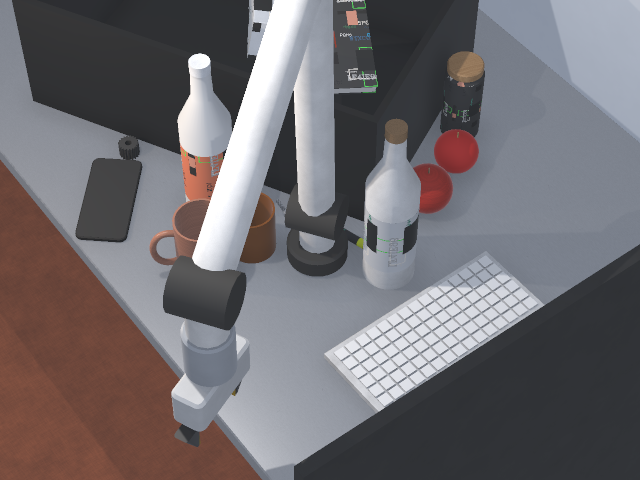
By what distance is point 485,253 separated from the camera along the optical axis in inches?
85.52

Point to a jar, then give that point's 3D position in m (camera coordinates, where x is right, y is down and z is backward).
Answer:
(462, 93), at (0.215, -0.221, -2.241)

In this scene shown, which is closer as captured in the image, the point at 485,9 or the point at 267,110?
the point at 267,110

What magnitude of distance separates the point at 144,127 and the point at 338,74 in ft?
1.09

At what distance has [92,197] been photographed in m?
2.25

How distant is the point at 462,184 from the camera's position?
227.6cm

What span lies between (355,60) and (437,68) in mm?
142

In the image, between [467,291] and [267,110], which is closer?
[267,110]

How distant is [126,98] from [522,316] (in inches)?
27.12

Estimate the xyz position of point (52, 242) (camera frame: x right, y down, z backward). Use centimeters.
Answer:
(-60.8, 0.6, -337.3)

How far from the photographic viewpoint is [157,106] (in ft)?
7.39

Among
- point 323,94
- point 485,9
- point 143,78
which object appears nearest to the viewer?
point 323,94

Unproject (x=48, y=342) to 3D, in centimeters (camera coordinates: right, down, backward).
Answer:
(-58.5, 22.1, -319.8)

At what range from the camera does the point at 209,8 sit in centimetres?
252.3

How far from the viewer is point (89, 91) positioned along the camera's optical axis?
2.30 m

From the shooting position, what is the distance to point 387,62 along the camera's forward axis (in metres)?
2.44

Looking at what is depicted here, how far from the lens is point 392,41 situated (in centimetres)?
247.2

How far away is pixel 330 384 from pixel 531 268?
14.10 inches
